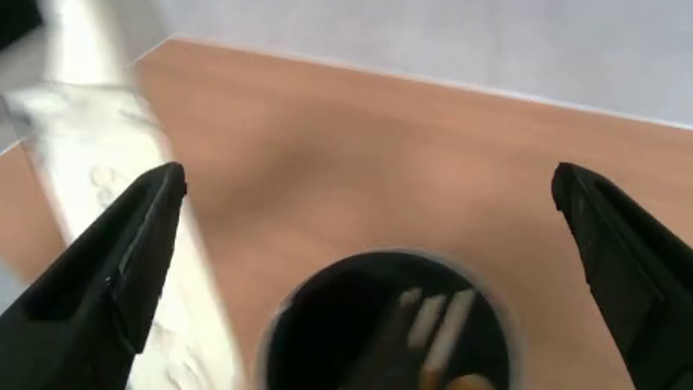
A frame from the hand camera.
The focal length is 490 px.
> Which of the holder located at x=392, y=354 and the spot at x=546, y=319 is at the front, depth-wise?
The holder located at x=392, y=354.
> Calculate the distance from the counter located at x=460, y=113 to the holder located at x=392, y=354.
50.2 centimetres.
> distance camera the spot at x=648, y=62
56.5 centimetres.
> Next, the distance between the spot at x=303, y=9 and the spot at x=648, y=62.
51.7 centimetres.
